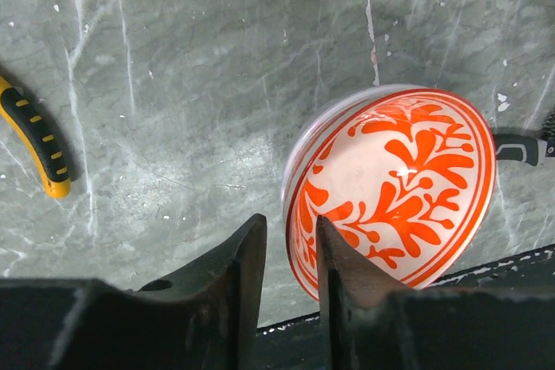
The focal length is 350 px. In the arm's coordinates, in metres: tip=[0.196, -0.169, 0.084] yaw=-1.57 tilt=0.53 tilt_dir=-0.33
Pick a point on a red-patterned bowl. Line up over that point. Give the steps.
Red-patterned bowl: at (391, 169)
Spot straight below the gripper: (273, 162)
Offset right in the picture ≈ 0.066 m
Offset up in the picture ≈ 0.003 m
Picture right, in the arm's axes = (cos(yaw), sin(yaw)) = (cos(-1.57), sin(-1.57)) = (0.001, -1.000)
Picture up, in the arm's axes = (-sin(yaw), cos(yaw)) = (1.000, 0.001)
Move = offset right × picture right + offset up × picture up = 0.066 × (0.001, -1.000) + 0.003 × (1.000, 0.001) = (0.003, -0.066) m
Goal = tip + move = (0.196, -0.169) + (0.003, -0.066) = (0.199, -0.235) m
Length of the move = √(0.003² + (-0.066)²) = 0.066 m
Lined up already (within 0.02 m)? 0.066 ≥ 0.02, so no
